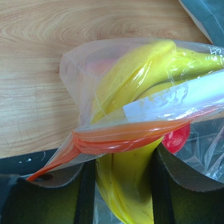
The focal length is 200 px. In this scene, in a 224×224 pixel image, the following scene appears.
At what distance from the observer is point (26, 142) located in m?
0.298

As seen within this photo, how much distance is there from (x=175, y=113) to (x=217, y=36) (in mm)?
278

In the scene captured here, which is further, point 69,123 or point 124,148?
point 69,123

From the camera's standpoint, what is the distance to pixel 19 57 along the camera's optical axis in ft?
0.930

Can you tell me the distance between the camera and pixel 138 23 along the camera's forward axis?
0.332 metres

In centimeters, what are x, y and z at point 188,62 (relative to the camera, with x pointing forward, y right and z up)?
(11.1, 4.3, 2.8)

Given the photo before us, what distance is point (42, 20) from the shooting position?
28.7 centimetres

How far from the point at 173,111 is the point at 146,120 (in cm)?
1.4

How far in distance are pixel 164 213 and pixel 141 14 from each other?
32.4cm

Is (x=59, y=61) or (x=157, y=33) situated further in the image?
(x=157, y=33)

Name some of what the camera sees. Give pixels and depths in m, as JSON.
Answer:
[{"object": "banana", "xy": [144, 61], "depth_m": 0.105}]

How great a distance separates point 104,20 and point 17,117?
0.635ft

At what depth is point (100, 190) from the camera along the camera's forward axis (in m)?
0.121

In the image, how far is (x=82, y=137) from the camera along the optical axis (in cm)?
10.0

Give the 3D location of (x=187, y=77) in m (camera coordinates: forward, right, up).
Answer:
(0.112, 0.043, 0.020)

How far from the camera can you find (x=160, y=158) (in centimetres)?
9.9

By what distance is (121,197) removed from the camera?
0.119 m

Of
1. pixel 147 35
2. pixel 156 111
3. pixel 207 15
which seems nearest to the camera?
pixel 156 111
